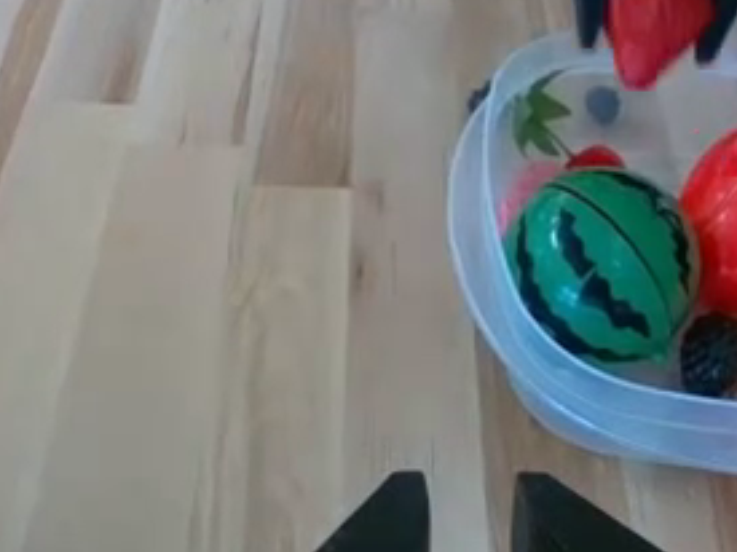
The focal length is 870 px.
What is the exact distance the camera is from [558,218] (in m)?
0.246

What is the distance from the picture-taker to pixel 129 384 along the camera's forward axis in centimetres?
28.1

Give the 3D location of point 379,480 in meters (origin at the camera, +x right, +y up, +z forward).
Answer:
(0.004, -0.063, 0.260)

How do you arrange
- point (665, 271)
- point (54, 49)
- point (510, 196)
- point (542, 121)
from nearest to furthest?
point (665, 271), point (510, 196), point (542, 121), point (54, 49)

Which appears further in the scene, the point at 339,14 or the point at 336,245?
the point at 339,14

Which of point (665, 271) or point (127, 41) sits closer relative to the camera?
point (665, 271)

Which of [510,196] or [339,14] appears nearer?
[510,196]

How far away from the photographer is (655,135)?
0.361 meters

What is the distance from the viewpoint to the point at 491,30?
409 mm

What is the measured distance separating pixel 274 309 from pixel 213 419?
0.154 feet

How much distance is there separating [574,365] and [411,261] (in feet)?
0.300

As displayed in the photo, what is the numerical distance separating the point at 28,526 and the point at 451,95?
0.239 metres

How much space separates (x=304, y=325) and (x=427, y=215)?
0.068m

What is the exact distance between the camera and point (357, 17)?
0.412 meters

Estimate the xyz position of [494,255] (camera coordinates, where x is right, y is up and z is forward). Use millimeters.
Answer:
(38, 6, 263)

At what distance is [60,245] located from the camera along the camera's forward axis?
318 millimetres

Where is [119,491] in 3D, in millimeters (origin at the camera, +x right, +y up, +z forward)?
(-74, -64, 257)

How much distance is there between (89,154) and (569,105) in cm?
19.2

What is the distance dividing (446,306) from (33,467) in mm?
143

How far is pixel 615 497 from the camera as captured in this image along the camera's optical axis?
258 mm

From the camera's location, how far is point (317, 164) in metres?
0.348

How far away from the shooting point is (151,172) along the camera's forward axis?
1.125 ft

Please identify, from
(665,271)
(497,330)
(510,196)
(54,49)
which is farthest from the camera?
(54,49)
